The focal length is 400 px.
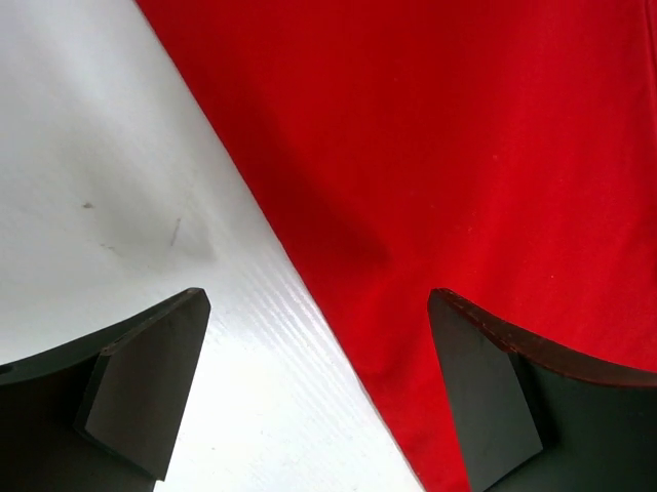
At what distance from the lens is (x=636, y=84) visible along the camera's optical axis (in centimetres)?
18.8

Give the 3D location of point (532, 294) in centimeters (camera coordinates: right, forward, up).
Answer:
(10.8, 21.5, -2.3)

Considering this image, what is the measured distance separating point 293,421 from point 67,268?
125 mm

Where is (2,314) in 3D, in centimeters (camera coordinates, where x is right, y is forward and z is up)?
(-12.3, 14.9, -2.3)

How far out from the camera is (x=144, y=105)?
0.14 metres

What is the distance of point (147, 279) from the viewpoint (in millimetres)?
159

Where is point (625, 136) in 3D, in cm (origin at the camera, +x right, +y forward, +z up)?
(14.6, 19.7, 5.7)

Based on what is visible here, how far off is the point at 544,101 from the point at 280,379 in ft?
0.58

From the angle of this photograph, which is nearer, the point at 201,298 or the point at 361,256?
the point at 201,298

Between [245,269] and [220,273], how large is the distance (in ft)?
0.04

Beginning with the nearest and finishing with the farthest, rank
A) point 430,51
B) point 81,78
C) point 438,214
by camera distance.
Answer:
point 81,78 → point 430,51 → point 438,214

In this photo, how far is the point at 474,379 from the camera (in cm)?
10.4

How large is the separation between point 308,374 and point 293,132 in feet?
0.37

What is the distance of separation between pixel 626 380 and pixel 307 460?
18.8 centimetres

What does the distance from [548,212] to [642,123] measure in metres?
0.06

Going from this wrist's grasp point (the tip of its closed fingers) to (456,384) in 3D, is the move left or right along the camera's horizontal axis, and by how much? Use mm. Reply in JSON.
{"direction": "right", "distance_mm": 43}

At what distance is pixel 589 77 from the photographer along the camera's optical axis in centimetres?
18.1

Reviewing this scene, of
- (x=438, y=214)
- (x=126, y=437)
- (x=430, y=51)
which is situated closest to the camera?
(x=126, y=437)

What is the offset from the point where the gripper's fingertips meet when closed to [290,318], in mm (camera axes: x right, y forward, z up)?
(-13, 32, -14)

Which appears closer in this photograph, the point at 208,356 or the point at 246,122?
the point at 246,122

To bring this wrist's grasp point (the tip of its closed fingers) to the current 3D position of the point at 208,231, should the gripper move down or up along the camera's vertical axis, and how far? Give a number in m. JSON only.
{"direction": "up", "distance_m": 0.024}

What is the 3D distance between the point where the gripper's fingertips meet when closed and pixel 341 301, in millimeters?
38

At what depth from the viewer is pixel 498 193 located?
0.19 m

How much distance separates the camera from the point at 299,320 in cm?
18.3

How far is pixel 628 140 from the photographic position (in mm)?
198

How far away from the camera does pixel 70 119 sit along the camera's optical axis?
0.441 feet

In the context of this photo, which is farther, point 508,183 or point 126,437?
point 508,183
